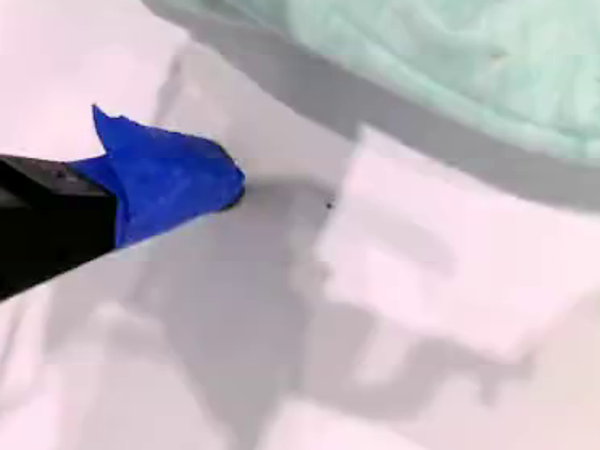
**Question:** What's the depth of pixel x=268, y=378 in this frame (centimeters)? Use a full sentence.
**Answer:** The z-distance from the camera to pixel x=268, y=378 is 11.8 cm.

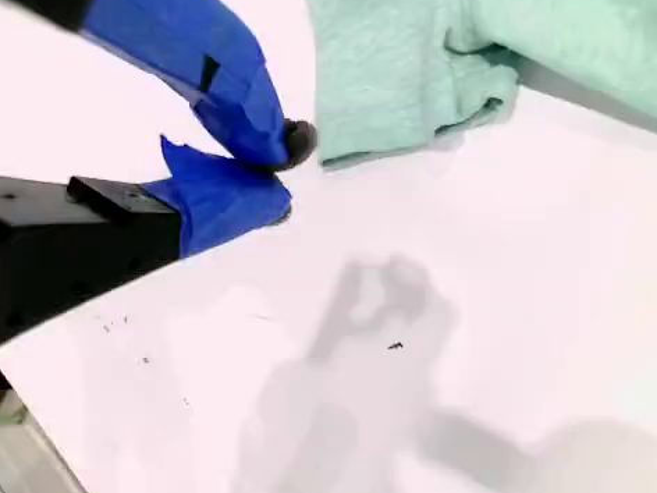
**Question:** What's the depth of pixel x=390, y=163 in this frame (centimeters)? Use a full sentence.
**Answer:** The z-distance from the camera to pixel x=390, y=163 is 17.4 cm.

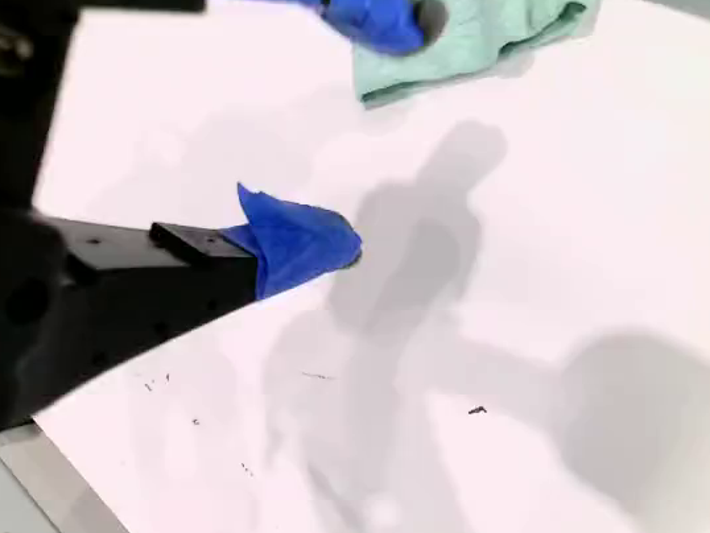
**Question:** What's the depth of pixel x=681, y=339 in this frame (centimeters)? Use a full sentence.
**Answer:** The z-distance from the camera to pixel x=681, y=339 is 10.5 cm.

